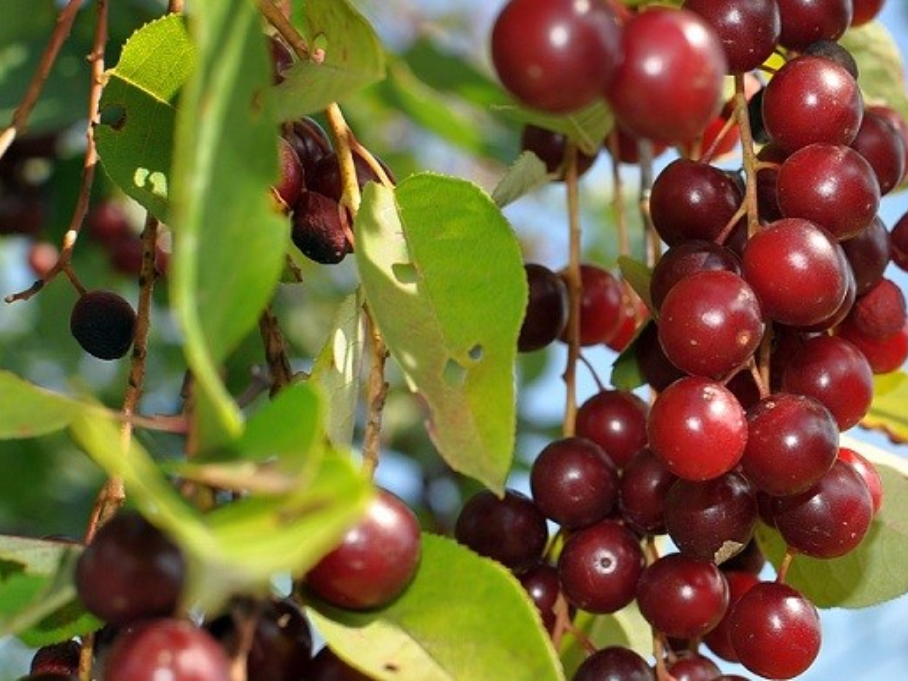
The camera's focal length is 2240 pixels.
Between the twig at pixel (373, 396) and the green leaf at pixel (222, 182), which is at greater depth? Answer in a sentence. Measured from the camera, the farther of the twig at pixel (373, 396) and the green leaf at pixel (222, 182) is the twig.
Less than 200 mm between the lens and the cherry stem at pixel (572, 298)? no
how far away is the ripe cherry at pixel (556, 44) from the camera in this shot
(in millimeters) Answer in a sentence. The distance from the camera to the ripe cherry at pixel (556, 44) comes out to 156 mm.
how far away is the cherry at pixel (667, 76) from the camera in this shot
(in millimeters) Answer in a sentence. The depth of the cherry at pixel (667, 76) is 159 mm.
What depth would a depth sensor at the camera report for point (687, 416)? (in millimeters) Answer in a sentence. The camera depth at point (687, 416) is 194 mm.
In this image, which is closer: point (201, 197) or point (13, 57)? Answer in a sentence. Comparing point (201, 197) with point (13, 57), the nearer to the camera is point (201, 197).
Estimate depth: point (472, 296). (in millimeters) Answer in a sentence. From the viewpoint of this photo, point (472, 296) is 195 mm away.
